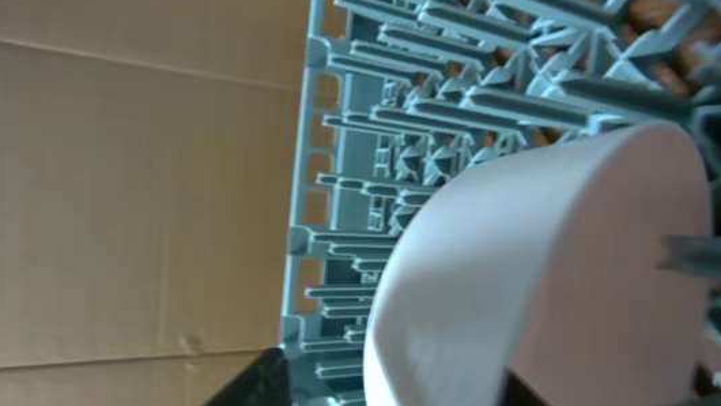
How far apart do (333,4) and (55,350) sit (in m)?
0.532

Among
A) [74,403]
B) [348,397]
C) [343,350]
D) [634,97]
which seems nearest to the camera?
[634,97]

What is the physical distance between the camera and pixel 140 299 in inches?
22.91

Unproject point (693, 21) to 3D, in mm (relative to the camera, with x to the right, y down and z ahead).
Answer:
(144, -79, 189)

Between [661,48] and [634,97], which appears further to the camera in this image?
[661,48]

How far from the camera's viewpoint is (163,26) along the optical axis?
0.554 meters

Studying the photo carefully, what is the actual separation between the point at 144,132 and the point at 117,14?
0.139m

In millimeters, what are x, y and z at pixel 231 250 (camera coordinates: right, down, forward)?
(-180, 66, 620)

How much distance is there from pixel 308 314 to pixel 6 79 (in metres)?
0.424

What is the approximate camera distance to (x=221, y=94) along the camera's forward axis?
589mm

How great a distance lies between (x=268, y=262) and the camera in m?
0.643

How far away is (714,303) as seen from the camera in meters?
0.174

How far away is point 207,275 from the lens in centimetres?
61.2

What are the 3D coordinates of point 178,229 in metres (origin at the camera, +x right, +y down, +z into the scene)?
(-0.241, 0.035, 0.590)

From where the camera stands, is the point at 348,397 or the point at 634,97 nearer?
the point at 634,97

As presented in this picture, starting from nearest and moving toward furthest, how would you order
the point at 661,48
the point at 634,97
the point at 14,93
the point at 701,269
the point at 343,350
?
the point at 701,269 → the point at 634,97 → the point at 661,48 → the point at 343,350 → the point at 14,93

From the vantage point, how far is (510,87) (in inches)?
11.87

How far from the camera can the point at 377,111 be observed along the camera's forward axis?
30.5 centimetres

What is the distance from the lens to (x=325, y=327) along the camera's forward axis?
0.475 m

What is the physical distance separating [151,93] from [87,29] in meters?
0.094

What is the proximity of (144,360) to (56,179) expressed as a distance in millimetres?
259

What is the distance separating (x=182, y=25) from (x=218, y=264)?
0.314 metres

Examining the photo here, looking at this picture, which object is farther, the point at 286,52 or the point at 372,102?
the point at 286,52
